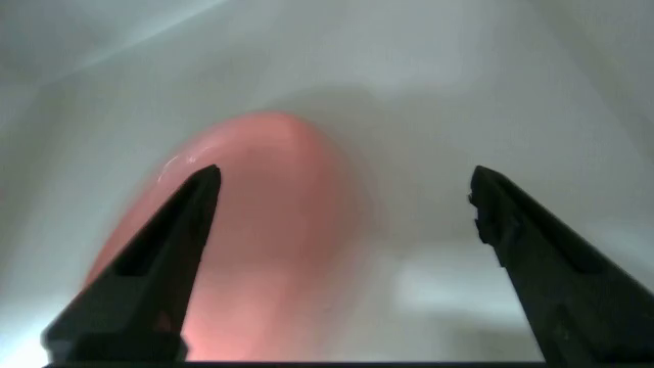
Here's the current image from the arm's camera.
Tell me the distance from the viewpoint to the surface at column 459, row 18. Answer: Maybe 18.0 cm.
